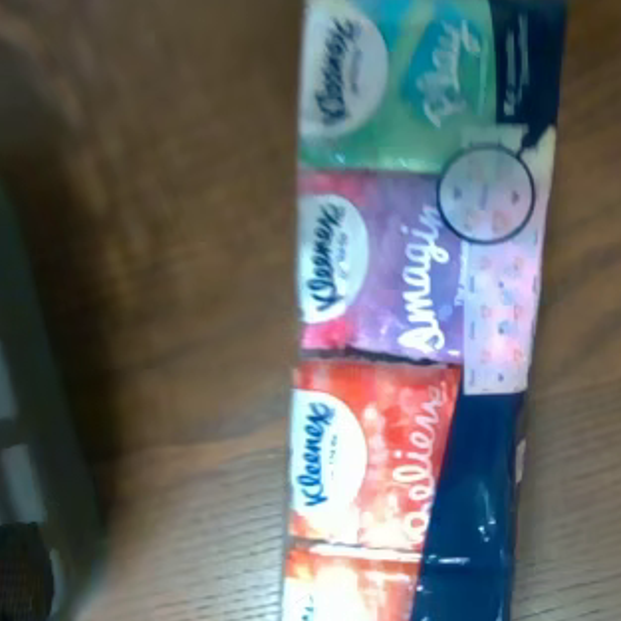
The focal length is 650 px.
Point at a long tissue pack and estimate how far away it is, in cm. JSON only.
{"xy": [429, 70], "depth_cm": 17.8}
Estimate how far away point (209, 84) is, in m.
0.241
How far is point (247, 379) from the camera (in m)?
0.247
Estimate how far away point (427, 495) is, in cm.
18.1
